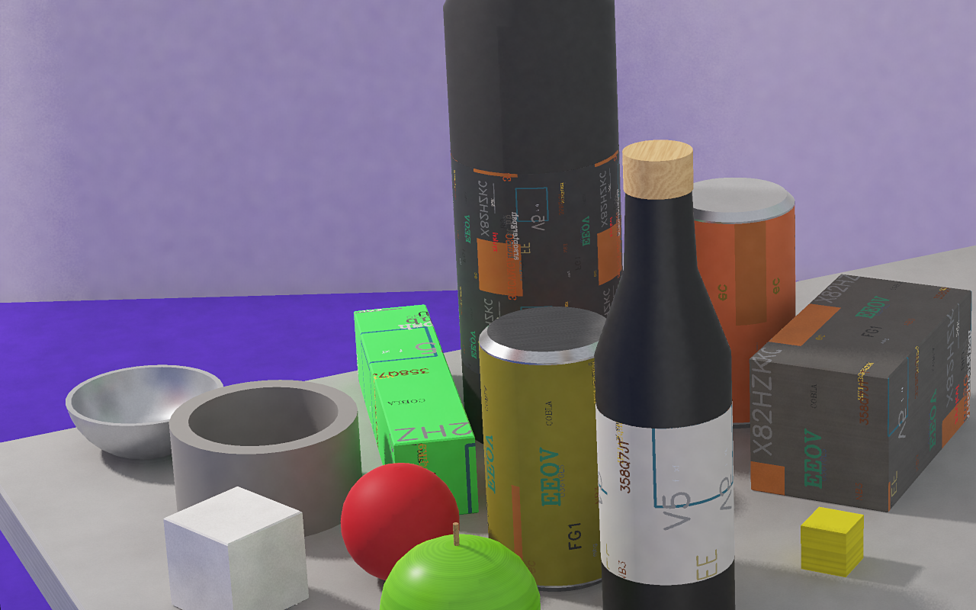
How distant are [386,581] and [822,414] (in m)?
0.268

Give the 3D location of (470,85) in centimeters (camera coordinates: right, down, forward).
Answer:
(-0.9, -11.1, 139.0)

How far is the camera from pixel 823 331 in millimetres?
1396

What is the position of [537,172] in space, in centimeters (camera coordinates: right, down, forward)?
(2.5, -6.7, 139.3)

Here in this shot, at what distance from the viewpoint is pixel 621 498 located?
1.204 meters

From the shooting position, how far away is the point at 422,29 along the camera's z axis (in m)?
4.193

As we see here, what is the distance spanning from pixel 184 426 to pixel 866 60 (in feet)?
9.595

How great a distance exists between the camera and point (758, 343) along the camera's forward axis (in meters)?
1.448

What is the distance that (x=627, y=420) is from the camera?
46.77 inches

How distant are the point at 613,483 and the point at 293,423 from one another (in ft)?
0.902

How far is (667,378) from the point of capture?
117.5 centimetres

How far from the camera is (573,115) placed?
4.552 feet

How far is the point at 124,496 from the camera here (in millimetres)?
1422

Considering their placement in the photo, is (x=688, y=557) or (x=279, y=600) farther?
(x=279, y=600)

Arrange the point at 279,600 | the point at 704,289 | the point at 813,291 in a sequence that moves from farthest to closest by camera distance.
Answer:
the point at 813,291 > the point at 279,600 > the point at 704,289

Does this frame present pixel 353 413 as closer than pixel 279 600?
No

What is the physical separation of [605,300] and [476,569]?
283 millimetres
